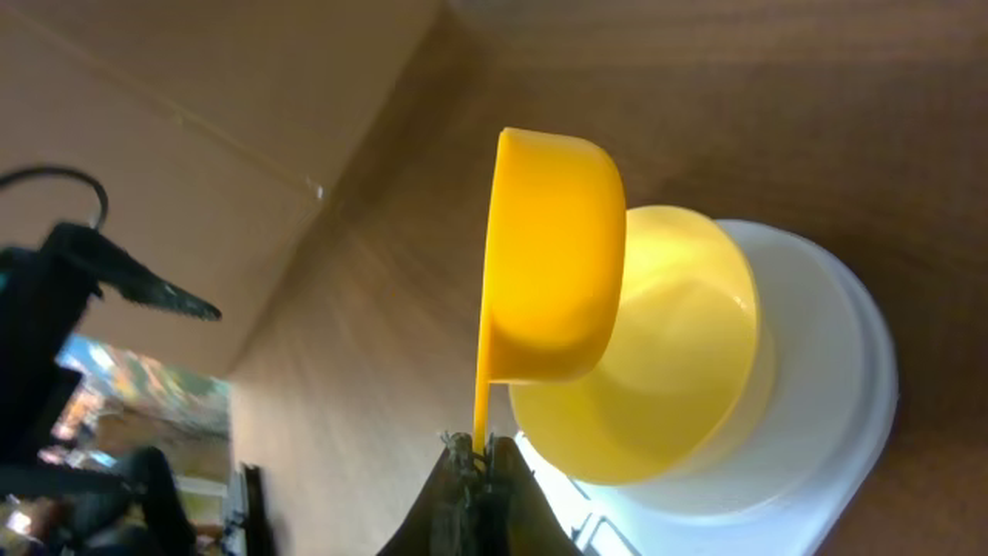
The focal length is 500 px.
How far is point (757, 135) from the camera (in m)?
0.297
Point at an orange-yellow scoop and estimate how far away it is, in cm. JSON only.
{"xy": [553, 260], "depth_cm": 9.7}
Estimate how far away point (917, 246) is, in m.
0.214
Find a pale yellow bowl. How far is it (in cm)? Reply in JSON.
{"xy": [639, 422], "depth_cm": 22.8}
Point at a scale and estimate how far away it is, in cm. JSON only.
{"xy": [757, 507], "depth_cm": 18.7}
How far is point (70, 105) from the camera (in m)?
0.722
